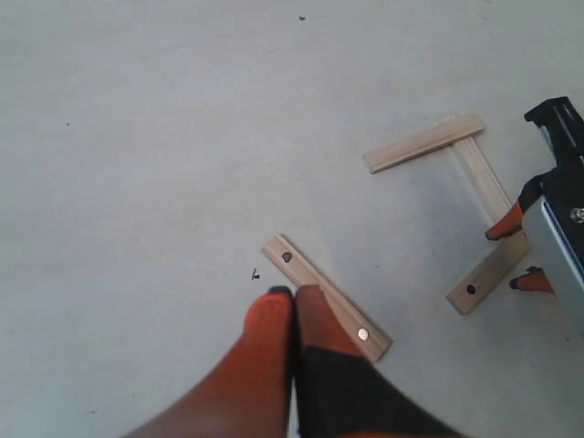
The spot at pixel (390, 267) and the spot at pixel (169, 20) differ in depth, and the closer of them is the spot at pixel (390, 267).
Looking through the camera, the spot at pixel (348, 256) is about 13.5 inches away.
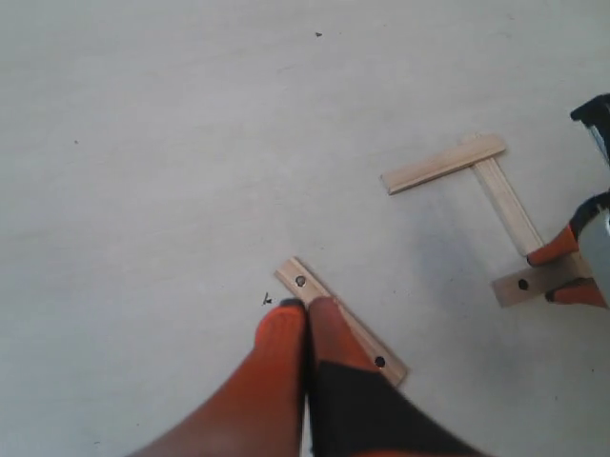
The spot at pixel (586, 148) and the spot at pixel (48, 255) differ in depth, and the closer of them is the spot at pixel (48, 255).
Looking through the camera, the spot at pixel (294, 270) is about 13.3 inches away.
